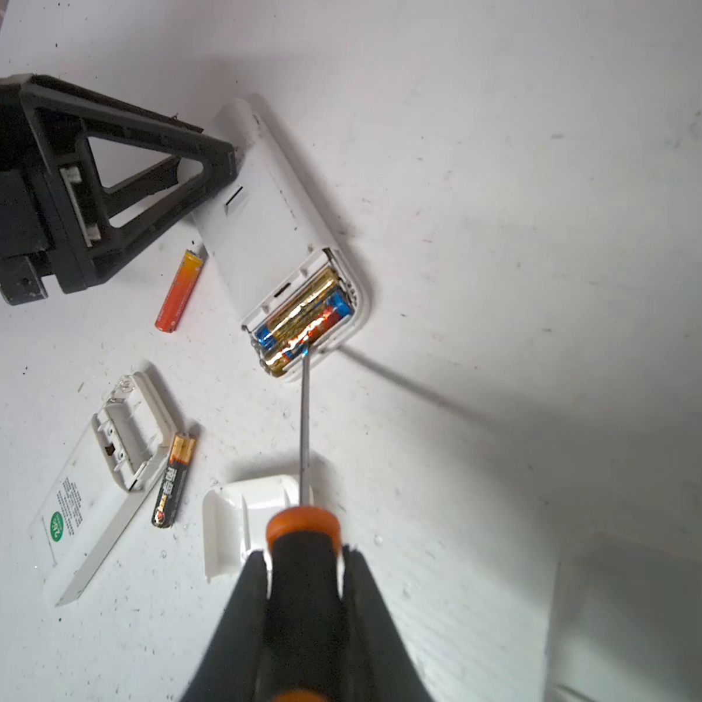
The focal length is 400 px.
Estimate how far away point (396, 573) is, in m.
0.135
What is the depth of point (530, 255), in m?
0.126
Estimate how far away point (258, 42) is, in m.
0.214
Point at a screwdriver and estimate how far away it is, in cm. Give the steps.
Pixel: (303, 527)
Opposite edges: (269, 522), (339, 526)
Span in the image = √((339 - 269)² + (526 - 522)²) = 70 px
Actual span ≈ 1.6 cm
Depth = focal length × actual span / span in the image = 400 × 1.6 / 70 = 9.1 cm
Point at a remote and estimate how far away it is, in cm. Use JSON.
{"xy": [269, 212], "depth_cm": 16.9}
